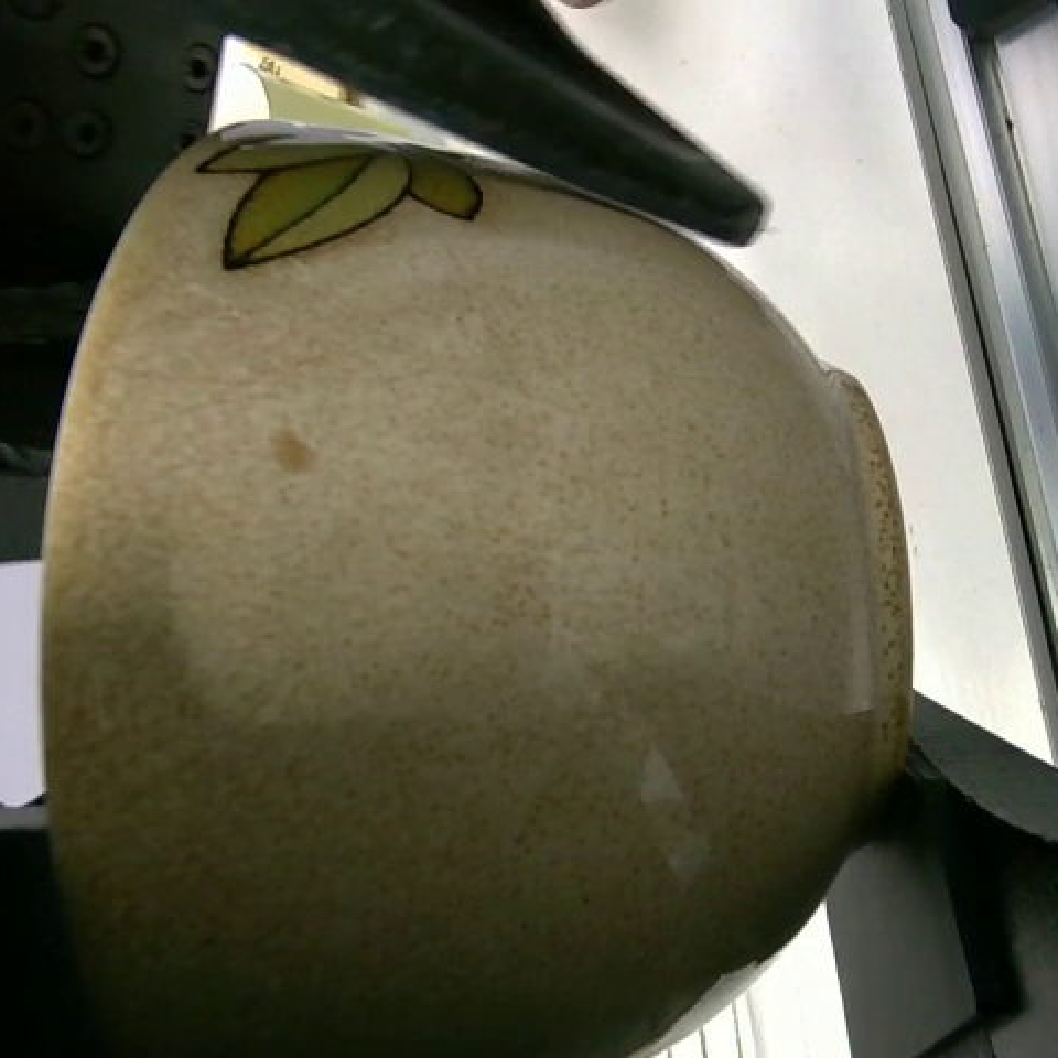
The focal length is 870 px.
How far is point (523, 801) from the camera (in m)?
0.061
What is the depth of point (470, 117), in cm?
7.6
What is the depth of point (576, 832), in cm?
6.2
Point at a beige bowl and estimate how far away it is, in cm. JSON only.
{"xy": [474, 622], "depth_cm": 5.9}
